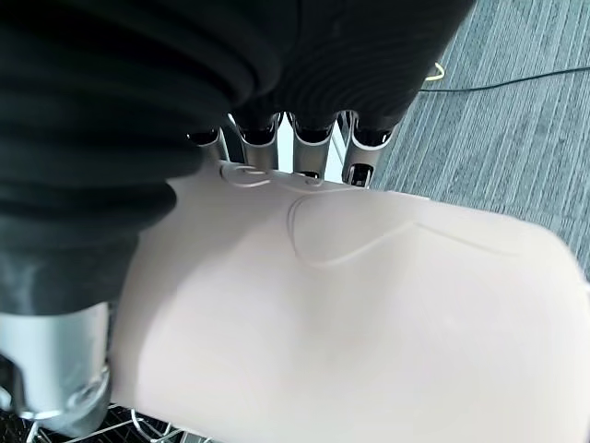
farther of the spot at (51, 362) and the spot at (565, 188): The spot at (565, 188)
farther of the spot at (291, 189) and the spot at (75, 292): The spot at (291, 189)
the spot at (76, 320) observed depth: 6.7 cm
viewer distance to the spot at (346, 420): 7.7 cm
the spot at (51, 362) → the spot at (348, 44) length: 9.6 cm
measured depth of the spot at (348, 44): 5.7 cm
